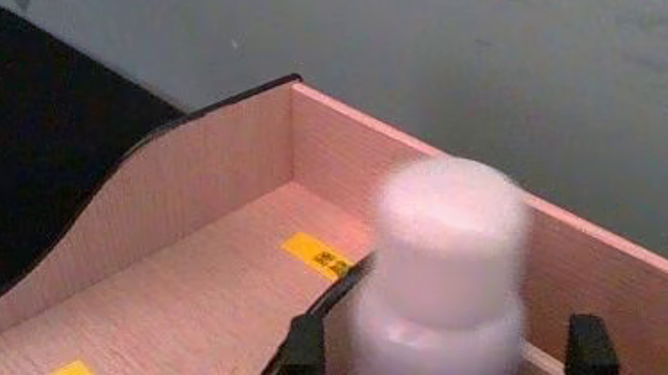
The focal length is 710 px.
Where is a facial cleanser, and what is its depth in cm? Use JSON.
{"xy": [436, 350], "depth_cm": 16.2}
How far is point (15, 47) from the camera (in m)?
0.654
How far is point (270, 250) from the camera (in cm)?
30.3
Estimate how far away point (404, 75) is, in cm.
40.7
